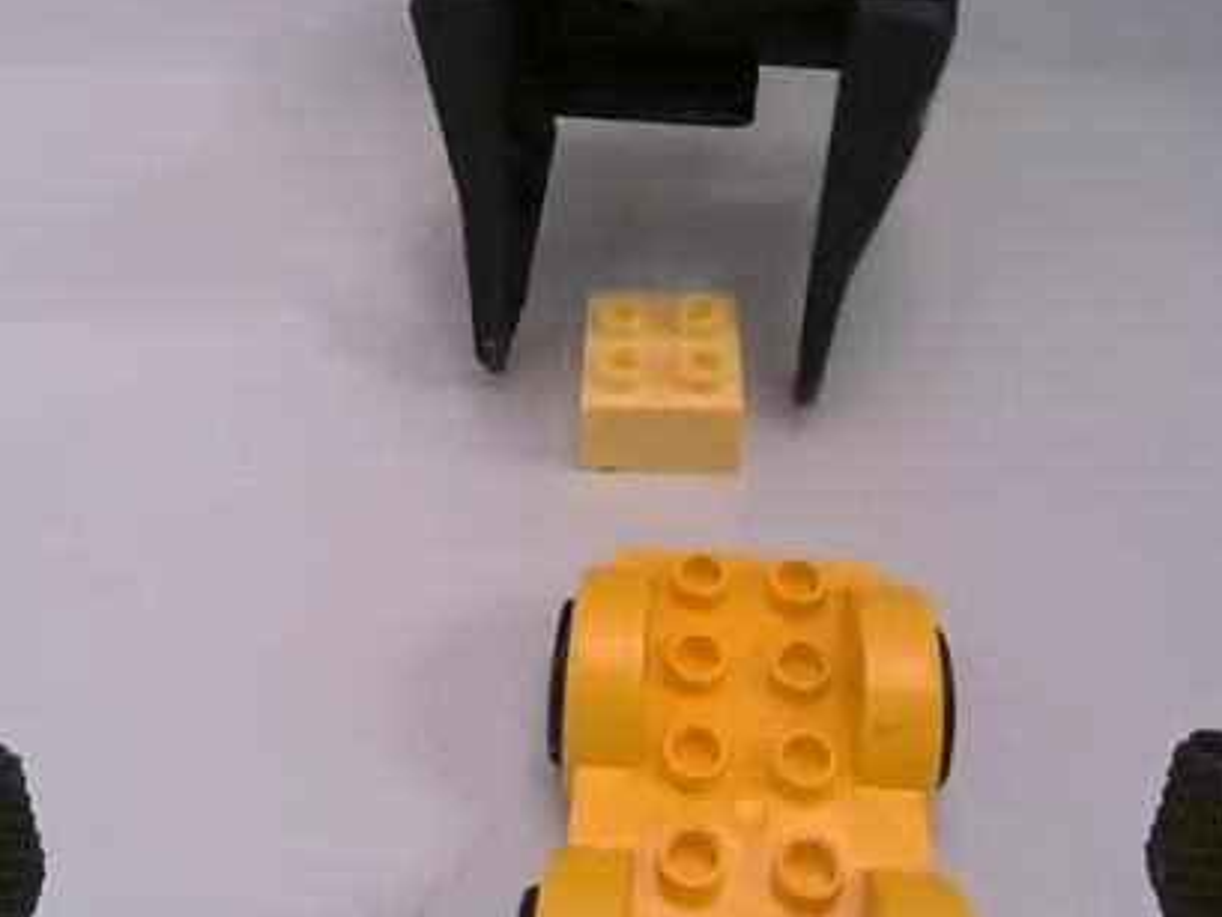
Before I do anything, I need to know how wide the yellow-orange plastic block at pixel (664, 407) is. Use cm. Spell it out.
Three centimetres
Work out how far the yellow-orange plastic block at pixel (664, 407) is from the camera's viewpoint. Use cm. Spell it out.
Twenty-three centimetres
